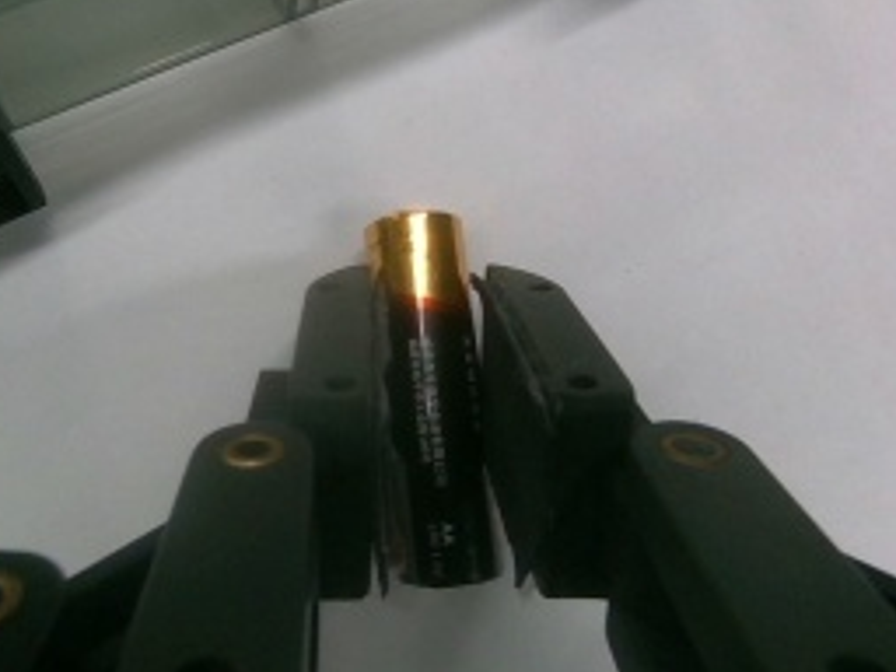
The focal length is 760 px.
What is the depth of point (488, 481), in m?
0.09
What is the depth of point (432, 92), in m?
0.12
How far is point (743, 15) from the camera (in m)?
0.14
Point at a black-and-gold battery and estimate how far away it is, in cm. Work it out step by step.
Position in the image: (439, 512)
Edges: (413, 210), (445, 587)
Span in the image = √((445 - 413)² + (587 - 210)²) = 378 px
Real span ≈ 4.5 cm
Depth = focal length × real span / span in the image = 760 × 4.5 / 378 = 9.0 cm
